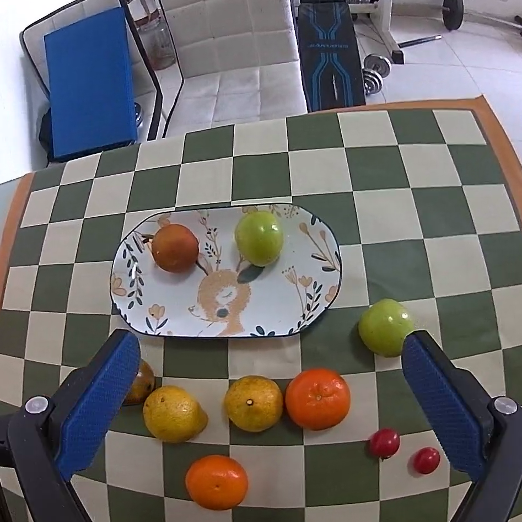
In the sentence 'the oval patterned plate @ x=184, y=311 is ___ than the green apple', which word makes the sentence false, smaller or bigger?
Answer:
Smaller
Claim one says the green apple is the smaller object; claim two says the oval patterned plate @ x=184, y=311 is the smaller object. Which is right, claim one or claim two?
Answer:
Claim one
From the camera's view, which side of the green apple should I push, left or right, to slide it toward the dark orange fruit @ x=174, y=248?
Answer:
Right
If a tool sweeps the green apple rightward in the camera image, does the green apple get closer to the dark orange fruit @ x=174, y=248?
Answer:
No
